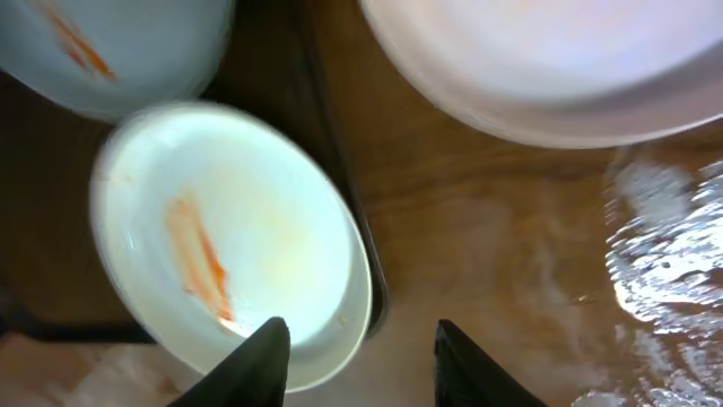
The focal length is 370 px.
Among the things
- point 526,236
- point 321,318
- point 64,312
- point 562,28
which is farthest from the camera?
point 64,312

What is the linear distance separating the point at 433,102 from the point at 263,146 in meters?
0.088

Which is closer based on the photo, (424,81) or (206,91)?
(424,81)

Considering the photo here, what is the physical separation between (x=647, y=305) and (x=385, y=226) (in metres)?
0.140

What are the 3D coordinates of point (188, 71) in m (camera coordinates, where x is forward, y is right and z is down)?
(0.194, -0.091, -0.069)

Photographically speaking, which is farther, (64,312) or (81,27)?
(64,312)

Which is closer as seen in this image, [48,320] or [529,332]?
[529,332]

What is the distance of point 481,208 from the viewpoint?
189mm

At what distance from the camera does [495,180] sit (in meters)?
0.181

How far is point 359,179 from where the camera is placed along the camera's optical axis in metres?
0.201

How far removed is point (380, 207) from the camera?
0.205 m

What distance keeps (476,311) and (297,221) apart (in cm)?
11.8

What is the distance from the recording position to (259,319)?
24.9 centimetres

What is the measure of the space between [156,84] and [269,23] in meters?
0.077

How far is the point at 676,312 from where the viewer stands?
0.183m

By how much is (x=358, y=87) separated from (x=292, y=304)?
0.467 ft

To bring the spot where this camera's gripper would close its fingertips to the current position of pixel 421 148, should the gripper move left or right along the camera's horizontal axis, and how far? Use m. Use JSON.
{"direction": "right", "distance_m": 0.032}

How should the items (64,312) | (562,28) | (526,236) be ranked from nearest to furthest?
(562,28)
(526,236)
(64,312)

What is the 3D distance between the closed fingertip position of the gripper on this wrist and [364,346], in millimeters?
168

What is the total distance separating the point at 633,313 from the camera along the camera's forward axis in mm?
189

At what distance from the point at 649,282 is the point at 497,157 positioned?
0.323 ft

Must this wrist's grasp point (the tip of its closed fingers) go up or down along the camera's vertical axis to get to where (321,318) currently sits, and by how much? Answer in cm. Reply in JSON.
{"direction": "down", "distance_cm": 3.9}

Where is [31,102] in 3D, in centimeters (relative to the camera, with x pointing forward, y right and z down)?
(24.3, -21.9, -6.7)

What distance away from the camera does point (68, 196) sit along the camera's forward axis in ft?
0.891

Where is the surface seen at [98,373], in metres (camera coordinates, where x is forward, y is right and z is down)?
(0.366, -0.262, 0.173)

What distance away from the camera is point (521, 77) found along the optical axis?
0.154 metres

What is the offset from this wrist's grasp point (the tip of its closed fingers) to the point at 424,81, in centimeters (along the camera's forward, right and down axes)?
(7.1, 3.0, -8.9)
